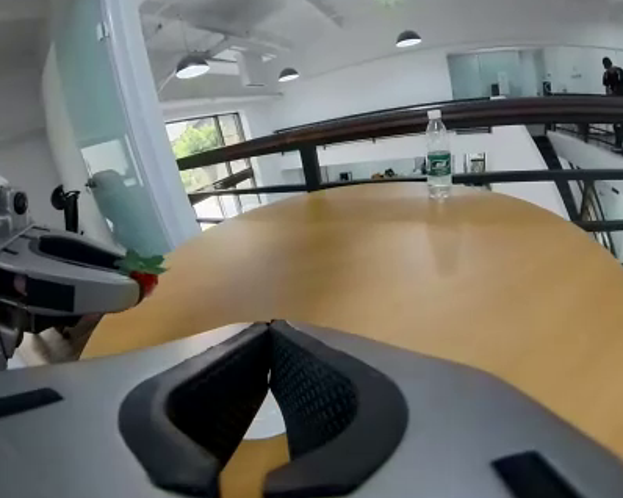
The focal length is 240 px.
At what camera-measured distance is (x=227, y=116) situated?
5247mm

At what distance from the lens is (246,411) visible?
89mm

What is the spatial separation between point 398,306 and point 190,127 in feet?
18.843

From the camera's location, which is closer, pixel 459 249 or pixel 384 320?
pixel 384 320

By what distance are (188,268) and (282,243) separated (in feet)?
0.773

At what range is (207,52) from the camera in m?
2.883

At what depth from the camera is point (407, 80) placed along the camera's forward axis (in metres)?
4.867

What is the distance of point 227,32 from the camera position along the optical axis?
10.655 ft

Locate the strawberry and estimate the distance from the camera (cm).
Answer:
[146, 263], 15.7 cm

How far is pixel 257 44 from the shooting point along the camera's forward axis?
10.985ft

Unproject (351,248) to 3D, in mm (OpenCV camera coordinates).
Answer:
(82, -1, 490)

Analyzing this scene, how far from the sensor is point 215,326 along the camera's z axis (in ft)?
1.155

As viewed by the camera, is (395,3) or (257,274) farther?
(395,3)

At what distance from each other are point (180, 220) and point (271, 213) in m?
0.712

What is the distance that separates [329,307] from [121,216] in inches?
64.18

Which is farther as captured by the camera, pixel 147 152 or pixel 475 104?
pixel 147 152

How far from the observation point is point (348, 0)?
3425 millimetres

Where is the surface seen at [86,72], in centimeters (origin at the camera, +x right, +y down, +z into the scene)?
(-130.5, -98.4, 74.7)
